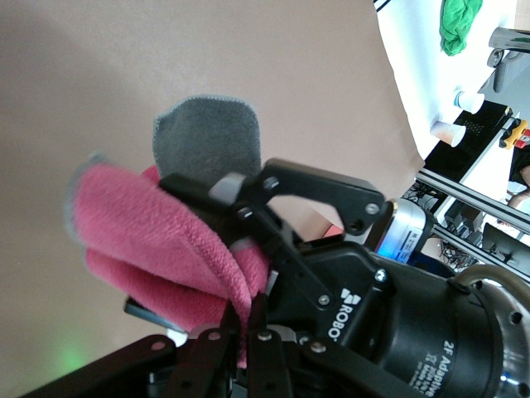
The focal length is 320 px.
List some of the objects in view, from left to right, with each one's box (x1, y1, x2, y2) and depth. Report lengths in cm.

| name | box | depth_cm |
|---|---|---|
| white paper cup | [431, 121, 466, 147] | 112.4 |
| green cloth | [441, 0, 483, 56] | 88.1 |
| white paper cup | [454, 90, 485, 114] | 116.7 |

